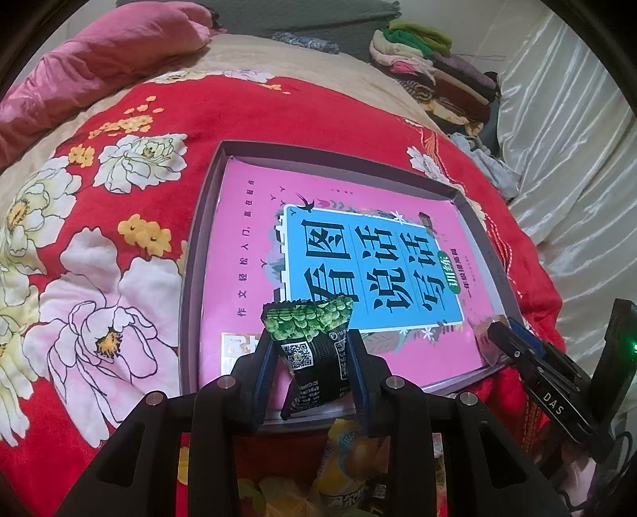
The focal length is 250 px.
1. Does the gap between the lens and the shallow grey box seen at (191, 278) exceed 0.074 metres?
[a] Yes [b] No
a
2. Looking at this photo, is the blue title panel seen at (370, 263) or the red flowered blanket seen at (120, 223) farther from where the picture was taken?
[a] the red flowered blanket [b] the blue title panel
b
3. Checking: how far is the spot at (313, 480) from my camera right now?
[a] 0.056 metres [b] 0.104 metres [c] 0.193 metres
b
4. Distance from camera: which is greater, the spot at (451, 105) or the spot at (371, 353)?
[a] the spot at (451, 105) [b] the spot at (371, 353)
a
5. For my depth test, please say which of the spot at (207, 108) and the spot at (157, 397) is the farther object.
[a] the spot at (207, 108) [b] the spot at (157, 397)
a
